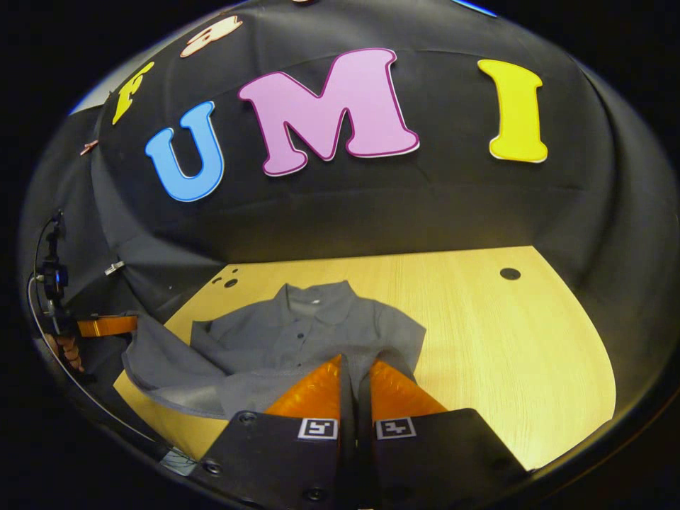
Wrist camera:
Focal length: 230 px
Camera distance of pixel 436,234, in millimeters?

about 549 millimeters

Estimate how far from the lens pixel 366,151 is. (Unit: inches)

about 16.9 inches

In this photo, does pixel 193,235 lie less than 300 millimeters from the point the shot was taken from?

nope

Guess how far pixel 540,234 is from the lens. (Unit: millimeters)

about 457 millimeters

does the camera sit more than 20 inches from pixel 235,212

yep

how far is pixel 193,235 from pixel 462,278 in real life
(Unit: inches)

about 34.0 inches

